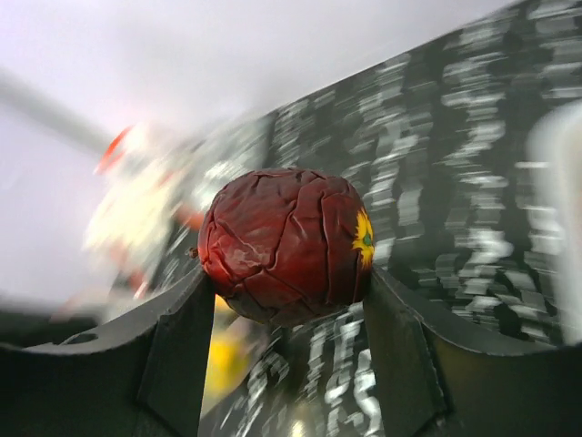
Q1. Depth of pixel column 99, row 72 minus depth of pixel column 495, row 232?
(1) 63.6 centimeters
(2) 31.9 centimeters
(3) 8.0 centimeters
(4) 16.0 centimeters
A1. 2

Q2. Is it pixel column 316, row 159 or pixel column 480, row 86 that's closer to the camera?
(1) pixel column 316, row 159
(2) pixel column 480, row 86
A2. 2

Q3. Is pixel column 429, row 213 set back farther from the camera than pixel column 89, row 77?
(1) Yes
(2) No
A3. 2

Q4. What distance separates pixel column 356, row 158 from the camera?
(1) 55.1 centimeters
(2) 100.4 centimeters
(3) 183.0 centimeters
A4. 1

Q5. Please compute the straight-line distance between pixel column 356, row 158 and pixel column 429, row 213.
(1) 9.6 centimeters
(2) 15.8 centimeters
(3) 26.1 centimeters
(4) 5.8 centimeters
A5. 2

